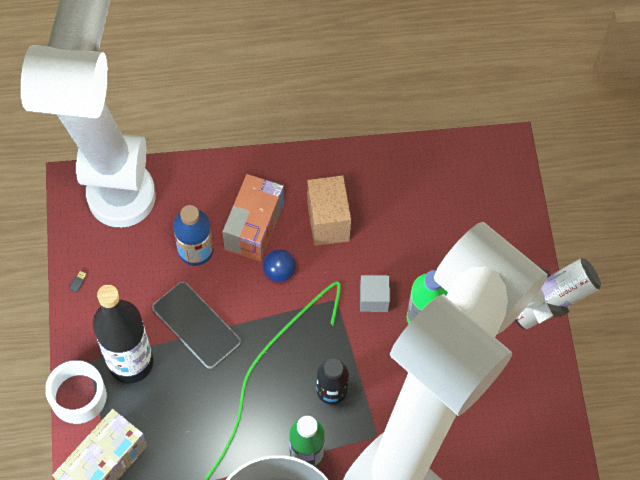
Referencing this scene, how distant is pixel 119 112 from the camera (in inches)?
131.07

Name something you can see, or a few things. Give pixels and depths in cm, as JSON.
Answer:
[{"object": "phone", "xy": [196, 325], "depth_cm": 226.6}]

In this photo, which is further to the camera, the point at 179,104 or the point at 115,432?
the point at 179,104

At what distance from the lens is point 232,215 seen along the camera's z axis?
2.276 metres

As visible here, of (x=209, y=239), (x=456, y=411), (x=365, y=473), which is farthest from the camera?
(x=209, y=239)

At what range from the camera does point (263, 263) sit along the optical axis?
2.284 meters

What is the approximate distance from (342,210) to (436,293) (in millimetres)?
235

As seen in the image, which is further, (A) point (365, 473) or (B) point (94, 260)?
(B) point (94, 260)

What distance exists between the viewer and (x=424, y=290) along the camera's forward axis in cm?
215.4

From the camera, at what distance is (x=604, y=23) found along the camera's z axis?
136.23 inches

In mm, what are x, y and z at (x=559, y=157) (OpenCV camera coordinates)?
(590, -203, 3295)

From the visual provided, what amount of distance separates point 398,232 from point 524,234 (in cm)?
22.2

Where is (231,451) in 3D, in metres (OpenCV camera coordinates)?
(-0.144, 0.345, 2.185)

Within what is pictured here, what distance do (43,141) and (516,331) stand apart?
148.8 centimetres

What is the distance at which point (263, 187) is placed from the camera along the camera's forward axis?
2299mm

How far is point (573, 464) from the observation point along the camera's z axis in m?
2.185

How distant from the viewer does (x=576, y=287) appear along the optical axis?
1.963 m

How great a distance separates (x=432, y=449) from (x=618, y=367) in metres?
1.372
